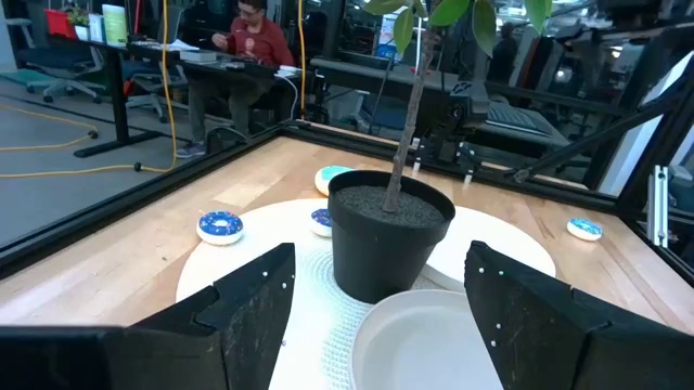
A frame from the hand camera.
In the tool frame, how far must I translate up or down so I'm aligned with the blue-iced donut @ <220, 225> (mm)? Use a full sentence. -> The up/down offset of the blue-iced donut @ <220, 225> from the tool axis, in gripper coordinates, is 105 mm down.
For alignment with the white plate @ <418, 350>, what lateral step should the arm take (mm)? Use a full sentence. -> Compared with the fingertips, the white plate @ <418, 350> sits off to the side by 46 mm to the right.
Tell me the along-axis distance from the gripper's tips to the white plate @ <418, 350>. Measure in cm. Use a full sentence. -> Depth-wise, along the approach, the white plate @ <418, 350> lies in front of the fingers by 14 cm.
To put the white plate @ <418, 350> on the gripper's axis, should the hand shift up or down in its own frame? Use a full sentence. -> For pointing at the white plate @ <418, 350>, the required vertical shift in the tool frame is down.
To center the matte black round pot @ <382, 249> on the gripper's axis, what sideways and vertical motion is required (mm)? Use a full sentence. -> The alignment correction needed for the matte black round pot @ <382, 249> in the end effector's frame is 17 mm to the right and 88 mm down.
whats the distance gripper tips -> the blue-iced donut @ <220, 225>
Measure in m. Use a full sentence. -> The blue-iced donut @ <220, 225> is located 0.32 m from the end effector's fingertips.
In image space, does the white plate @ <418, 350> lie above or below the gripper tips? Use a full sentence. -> In the picture, the white plate @ <418, 350> is below the gripper tips.
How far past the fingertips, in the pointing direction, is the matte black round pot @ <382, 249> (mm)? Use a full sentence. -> Depth-wise, along the approach, the matte black round pot @ <382, 249> lies in front of the fingers by 172 mm.
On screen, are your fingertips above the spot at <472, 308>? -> Yes.
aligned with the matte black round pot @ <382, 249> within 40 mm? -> No.
